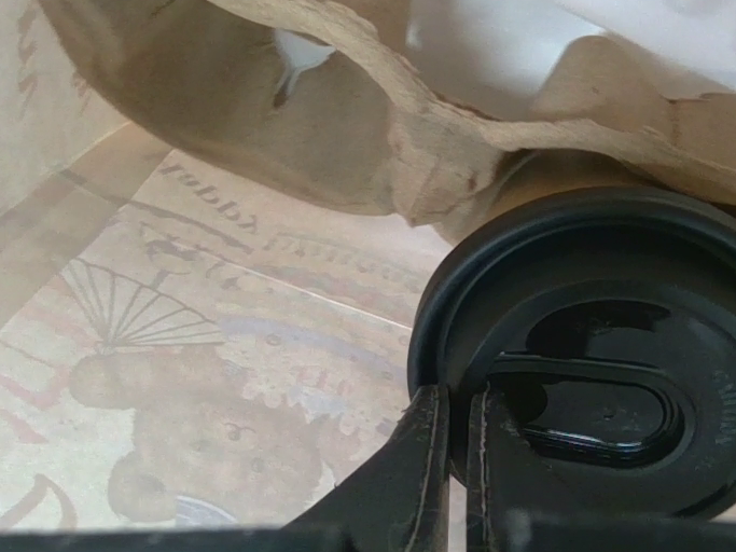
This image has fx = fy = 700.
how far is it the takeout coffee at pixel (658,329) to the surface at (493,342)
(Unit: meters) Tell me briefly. Estimated: 0.033 meters.
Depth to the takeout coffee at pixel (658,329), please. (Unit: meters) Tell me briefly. Depth: 0.129 meters.
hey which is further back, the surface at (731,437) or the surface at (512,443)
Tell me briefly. the surface at (731,437)
